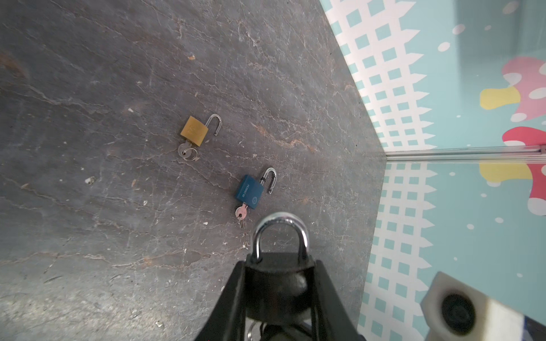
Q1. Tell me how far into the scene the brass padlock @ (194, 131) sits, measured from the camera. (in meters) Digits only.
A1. 0.219

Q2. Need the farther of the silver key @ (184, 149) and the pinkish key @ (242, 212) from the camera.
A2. pinkish key

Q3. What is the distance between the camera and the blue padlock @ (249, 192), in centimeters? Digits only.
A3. 26.9

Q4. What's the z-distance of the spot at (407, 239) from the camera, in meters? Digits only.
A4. 0.643

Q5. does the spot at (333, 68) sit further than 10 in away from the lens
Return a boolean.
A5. True

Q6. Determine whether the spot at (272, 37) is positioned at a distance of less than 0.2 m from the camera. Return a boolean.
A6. False

